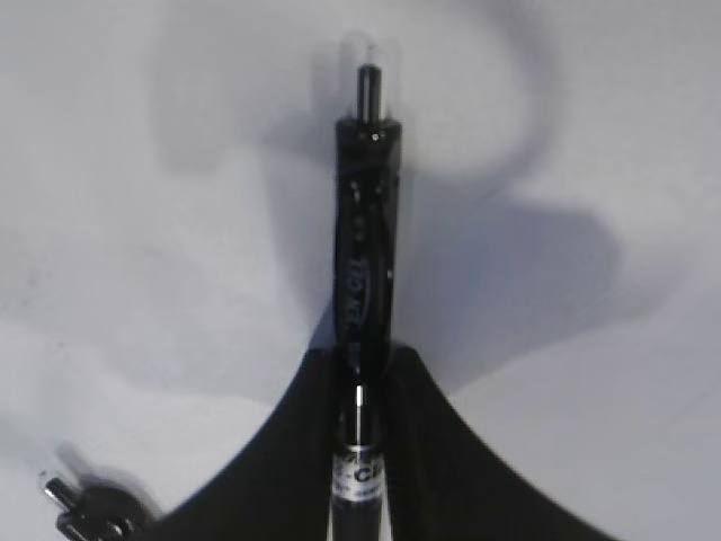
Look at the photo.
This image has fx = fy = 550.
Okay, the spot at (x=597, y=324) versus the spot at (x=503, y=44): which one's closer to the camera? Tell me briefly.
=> The spot at (x=503, y=44) is nearer.
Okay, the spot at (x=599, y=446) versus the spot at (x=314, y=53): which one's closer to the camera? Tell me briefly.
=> The spot at (x=314, y=53) is nearer.
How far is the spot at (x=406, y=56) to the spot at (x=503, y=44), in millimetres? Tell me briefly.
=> About 16 millimeters.
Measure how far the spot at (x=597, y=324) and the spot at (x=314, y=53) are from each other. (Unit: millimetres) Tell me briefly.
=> Straight line: 76 millimeters.
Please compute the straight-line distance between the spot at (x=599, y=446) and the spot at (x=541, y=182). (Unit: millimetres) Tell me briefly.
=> Just about 66 millimeters.
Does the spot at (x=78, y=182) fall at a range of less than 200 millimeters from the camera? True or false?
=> true
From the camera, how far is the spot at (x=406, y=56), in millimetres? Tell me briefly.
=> 93 millimeters, roughly.
